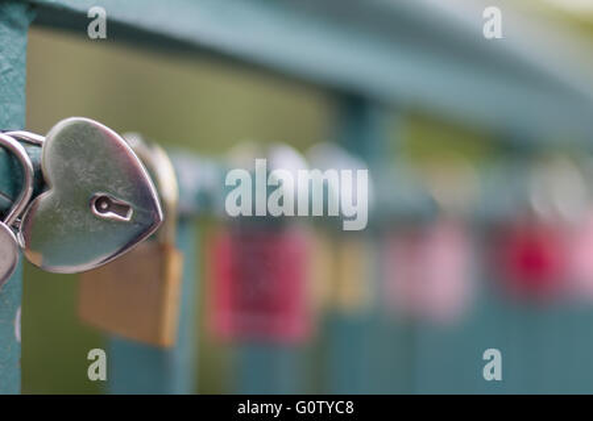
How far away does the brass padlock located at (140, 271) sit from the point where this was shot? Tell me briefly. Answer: Close to 41.3 cm.
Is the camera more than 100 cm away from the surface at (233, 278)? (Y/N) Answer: N
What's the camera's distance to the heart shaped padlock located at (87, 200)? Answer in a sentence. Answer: It's 35.9 cm away.
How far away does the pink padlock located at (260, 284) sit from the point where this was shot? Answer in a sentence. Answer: It's 56.0 cm away.
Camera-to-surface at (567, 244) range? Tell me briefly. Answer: Somewhere near 81.1 cm.
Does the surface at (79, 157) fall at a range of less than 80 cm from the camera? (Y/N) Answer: Y
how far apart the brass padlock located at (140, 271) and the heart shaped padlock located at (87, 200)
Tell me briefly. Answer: ~5.8 cm
